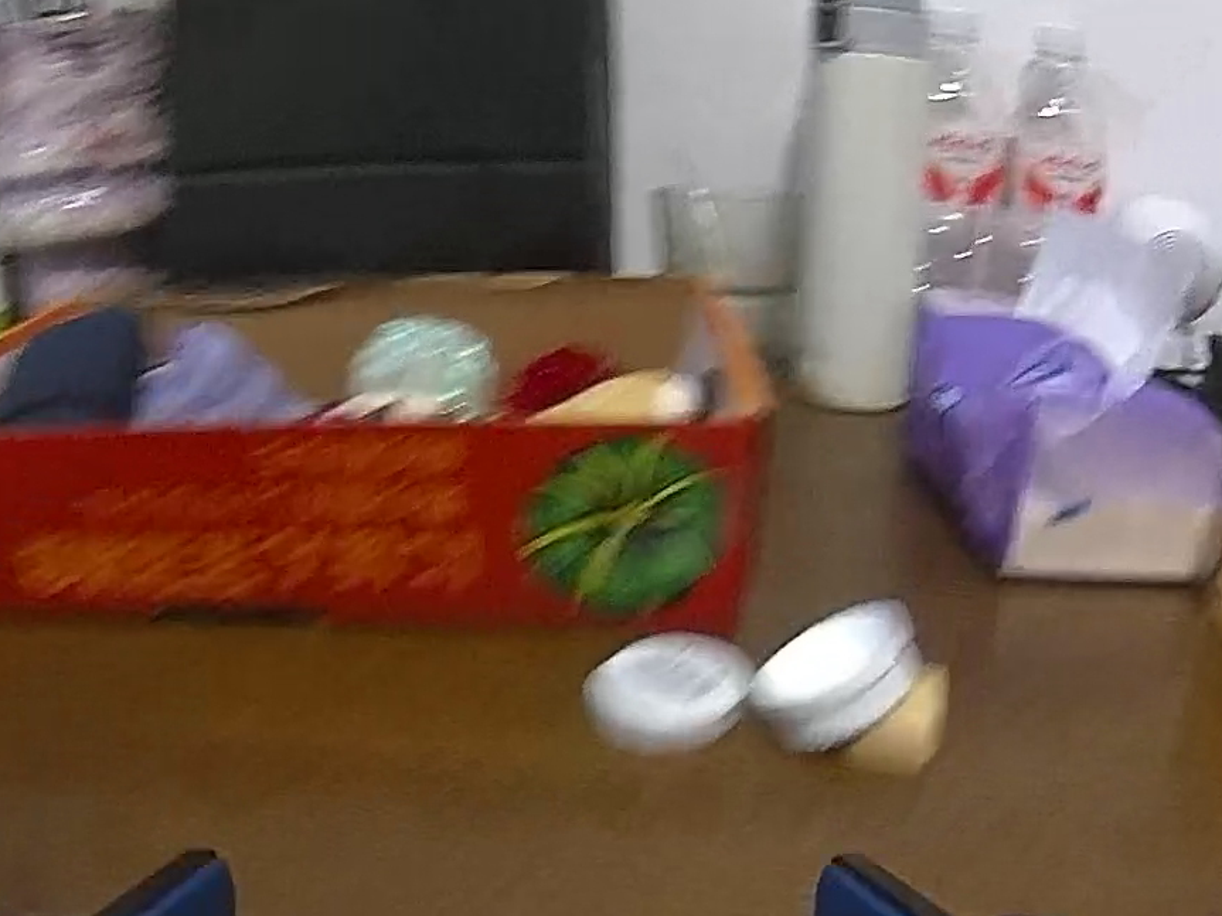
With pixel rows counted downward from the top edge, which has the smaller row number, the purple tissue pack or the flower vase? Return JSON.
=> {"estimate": "the flower vase"}
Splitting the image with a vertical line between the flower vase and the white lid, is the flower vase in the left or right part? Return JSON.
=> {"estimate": "left"}
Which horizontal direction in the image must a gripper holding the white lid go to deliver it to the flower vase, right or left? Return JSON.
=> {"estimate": "left"}
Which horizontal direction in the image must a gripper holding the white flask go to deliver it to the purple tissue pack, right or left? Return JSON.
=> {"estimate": "right"}
